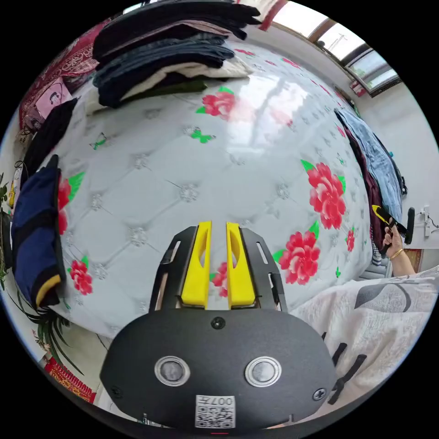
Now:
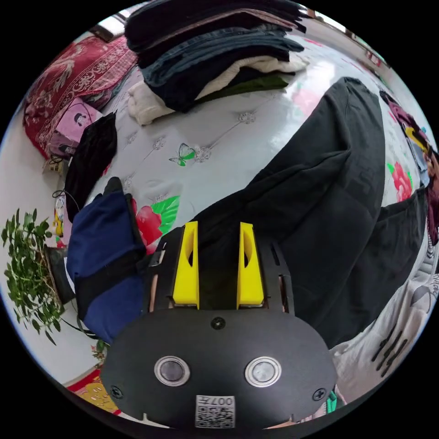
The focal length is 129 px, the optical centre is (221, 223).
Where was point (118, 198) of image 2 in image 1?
[51, 170]
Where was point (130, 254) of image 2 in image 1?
[45, 211]
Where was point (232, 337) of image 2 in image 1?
on the gripper
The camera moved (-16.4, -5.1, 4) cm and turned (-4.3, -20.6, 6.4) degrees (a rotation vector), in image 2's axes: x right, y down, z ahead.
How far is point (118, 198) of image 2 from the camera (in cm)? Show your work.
In image 1: (51, 170)
Lens distortion: too large to triangulate
Estimated depth ≈ 21.1 cm
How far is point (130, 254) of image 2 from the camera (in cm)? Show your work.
In image 1: (45, 211)
Lens distortion: too large to triangulate
Estimated depth ≈ 18.7 cm
